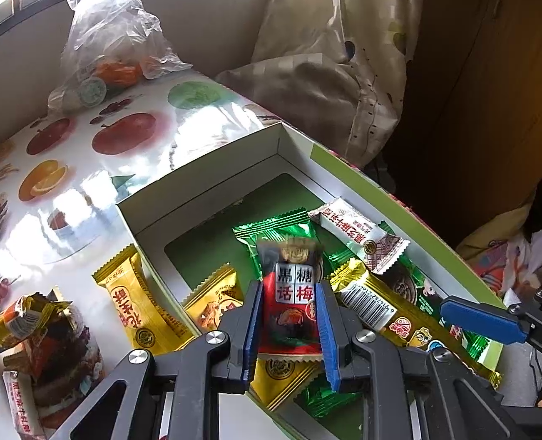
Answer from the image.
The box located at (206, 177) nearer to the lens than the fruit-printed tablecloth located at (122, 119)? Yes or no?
Yes.

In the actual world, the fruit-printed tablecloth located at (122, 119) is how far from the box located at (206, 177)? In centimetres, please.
18.8 cm.

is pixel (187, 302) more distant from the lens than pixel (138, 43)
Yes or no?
No.

